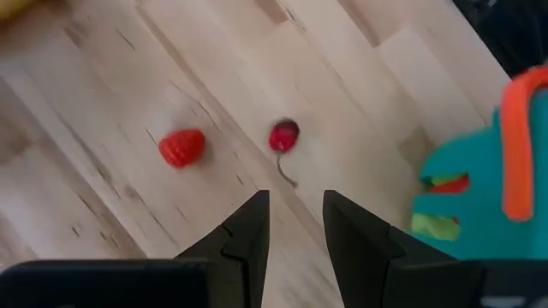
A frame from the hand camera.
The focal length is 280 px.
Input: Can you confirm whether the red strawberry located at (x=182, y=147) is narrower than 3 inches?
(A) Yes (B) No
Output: A
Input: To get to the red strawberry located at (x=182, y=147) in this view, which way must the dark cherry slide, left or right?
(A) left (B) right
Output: A
